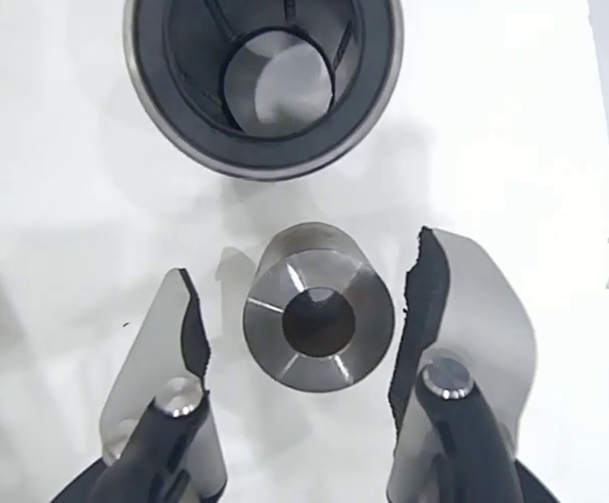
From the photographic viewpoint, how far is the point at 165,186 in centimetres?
16.3

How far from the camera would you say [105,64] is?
156 mm

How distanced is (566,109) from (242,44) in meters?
0.106

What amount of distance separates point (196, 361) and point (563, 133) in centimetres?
13.5

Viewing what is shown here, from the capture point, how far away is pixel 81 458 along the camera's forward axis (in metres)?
0.181

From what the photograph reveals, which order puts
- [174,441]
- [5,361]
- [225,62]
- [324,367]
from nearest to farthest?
[174,441] → [324,367] → [225,62] → [5,361]

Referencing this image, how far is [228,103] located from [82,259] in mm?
72

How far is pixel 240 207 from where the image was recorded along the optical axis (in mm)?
164

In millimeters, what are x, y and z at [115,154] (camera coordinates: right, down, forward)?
(-62, -31, 161)

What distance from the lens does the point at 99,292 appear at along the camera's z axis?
0.557 ft

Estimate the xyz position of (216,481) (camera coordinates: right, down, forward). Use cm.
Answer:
(-1.8, 4.4, 9.2)

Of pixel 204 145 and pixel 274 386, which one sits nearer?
pixel 204 145

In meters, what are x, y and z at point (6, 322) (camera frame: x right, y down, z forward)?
(-0.106, 0.025, 0.172)

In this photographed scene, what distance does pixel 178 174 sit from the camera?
0.162 metres

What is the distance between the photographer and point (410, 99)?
15.6 centimetres

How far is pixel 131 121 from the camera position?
0.522ft

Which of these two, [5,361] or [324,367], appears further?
[5,361]

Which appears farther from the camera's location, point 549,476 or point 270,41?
point 549,476

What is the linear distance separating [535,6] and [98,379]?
193mm

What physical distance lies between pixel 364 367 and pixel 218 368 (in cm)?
7.2

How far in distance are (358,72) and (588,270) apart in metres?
0.124

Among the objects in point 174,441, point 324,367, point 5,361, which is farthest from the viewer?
point 5,361

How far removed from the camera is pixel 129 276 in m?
0.169
